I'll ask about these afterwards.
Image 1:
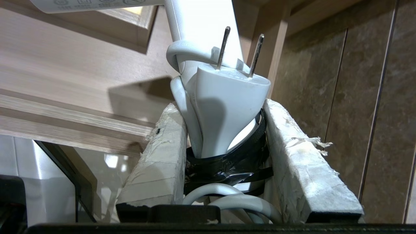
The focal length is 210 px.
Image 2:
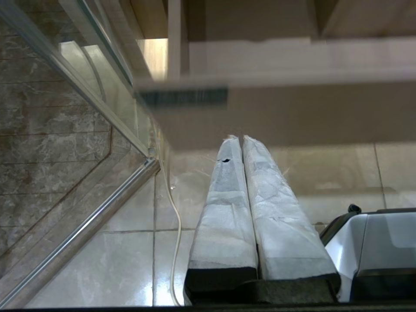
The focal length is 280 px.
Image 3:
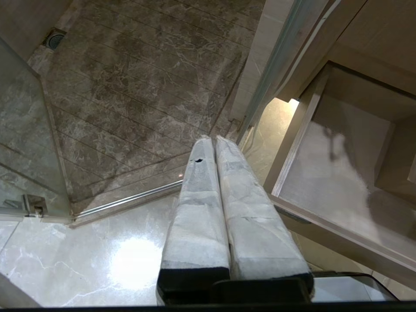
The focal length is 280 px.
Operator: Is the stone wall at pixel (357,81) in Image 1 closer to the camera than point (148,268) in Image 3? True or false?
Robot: True.
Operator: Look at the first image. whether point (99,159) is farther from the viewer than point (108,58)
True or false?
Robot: True.
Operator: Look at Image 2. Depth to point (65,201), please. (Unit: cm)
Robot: 64cm.
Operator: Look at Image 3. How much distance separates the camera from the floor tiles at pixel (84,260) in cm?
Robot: 83cm.
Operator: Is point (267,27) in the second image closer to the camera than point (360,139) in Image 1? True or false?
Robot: False.
